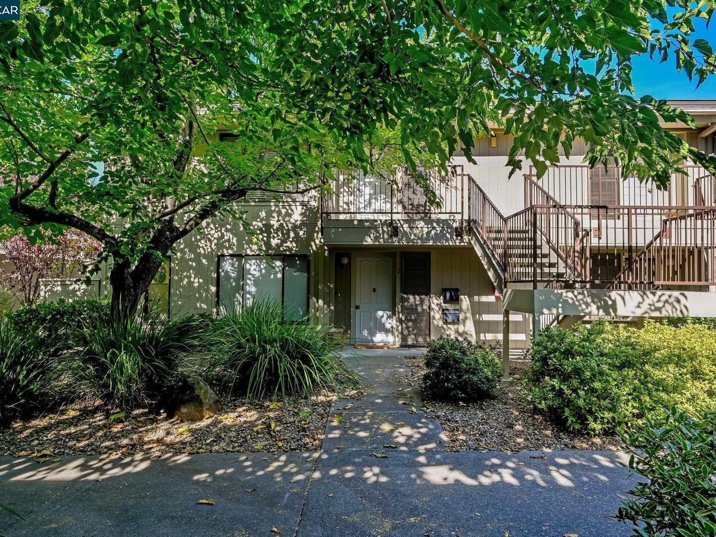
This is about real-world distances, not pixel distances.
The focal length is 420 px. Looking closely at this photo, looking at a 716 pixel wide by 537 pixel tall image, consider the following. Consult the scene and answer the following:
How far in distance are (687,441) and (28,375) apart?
6309 millimetres

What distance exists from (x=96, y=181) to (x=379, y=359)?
231 inches

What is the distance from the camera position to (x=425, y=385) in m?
6.08

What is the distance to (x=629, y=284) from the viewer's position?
625 centimetres

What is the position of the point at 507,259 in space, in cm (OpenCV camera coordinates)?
(260, -16, 741)

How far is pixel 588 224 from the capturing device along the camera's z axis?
9628 millimetres

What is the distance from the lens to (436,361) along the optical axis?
5.85 m

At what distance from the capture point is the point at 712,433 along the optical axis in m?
2.10

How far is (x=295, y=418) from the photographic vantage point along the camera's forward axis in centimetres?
490

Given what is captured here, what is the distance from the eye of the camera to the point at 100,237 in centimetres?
635

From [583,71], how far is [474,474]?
3051 mm

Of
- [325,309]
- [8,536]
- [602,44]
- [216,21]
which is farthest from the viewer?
[325,309]

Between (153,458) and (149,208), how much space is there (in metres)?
4.60

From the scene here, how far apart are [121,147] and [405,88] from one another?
4118 millimetres

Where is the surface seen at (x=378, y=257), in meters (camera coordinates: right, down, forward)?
(0.51, -0.28, 10.37)

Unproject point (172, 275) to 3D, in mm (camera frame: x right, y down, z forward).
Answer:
(-4463, 171, 9976)

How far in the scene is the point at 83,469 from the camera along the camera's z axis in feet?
12.0

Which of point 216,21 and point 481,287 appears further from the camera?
point 481,287

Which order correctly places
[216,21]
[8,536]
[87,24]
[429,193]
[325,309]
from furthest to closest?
1. [325,309]
2. [429,193]
3. [216,21]
4. [87,24]
5. [8,536]

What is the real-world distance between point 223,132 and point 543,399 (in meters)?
8.94

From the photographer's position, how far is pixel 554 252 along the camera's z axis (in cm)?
769

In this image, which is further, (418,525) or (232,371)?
(232,371)

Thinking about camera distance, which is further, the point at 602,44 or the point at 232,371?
the point at 232,371
